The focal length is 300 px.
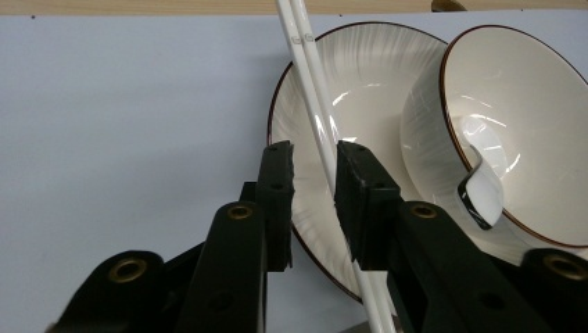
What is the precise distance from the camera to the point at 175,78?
0.181 meters

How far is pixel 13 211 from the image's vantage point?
0.446 feet

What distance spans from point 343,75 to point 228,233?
0.523 ft

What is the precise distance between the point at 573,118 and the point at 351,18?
15.9 centimetres

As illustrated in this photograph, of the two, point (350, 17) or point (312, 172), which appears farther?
point (350, 17)

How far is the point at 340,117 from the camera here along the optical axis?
193mm

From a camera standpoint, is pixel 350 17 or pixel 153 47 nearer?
pixel 153 47

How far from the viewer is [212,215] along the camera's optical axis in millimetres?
160

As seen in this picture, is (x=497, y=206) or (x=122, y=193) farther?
(x=122, y=193)

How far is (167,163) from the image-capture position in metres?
0.163

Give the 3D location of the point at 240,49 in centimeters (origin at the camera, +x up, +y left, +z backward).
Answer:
(7.8, 3.6, -20.0)

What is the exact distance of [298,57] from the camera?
159 mm

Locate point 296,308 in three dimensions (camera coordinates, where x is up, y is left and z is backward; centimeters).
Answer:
(-7.4, -0.1, -15.6)

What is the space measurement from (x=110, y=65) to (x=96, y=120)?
3.5cm

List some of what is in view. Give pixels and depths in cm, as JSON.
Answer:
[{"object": "chopsticks", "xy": [315, 110], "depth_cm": 15.0}]

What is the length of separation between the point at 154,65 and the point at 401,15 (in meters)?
0.196

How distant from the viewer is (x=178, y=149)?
167mm

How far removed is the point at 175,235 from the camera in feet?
0.498
